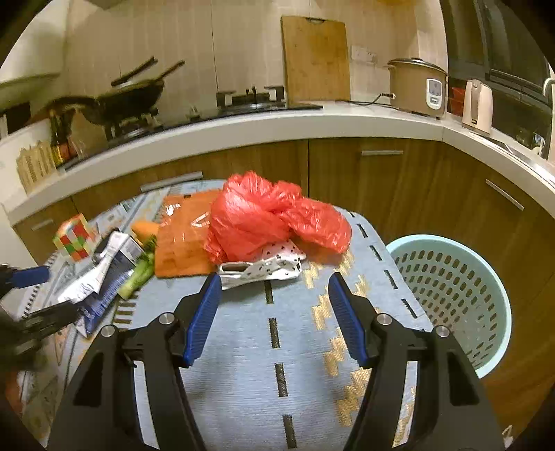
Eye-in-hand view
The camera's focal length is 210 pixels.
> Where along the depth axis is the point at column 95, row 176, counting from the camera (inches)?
Roughly 13.1 in from the viewpoint.
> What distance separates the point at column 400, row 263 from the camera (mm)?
About 331 mm from the camera.
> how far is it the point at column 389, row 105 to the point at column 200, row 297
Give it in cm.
roughly 114.1 cm
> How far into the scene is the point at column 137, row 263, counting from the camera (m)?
0.204 m, roughly.
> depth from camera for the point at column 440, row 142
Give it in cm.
Depth: 48.0 cm.
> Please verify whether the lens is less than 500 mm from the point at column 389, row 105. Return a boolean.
false
